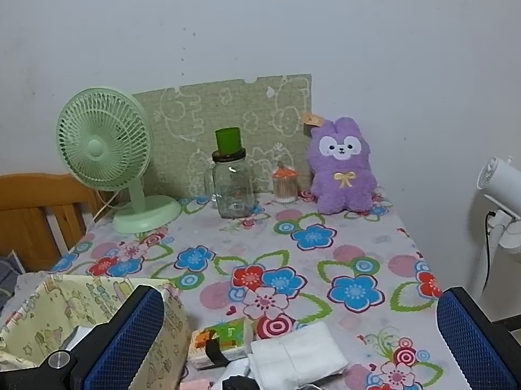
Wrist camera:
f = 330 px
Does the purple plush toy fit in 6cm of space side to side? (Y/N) N
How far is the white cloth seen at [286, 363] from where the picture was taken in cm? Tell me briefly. Roughly 29.0cm.
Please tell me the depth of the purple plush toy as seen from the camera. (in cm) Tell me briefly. Roughly 68.0cm from the viewpoint.
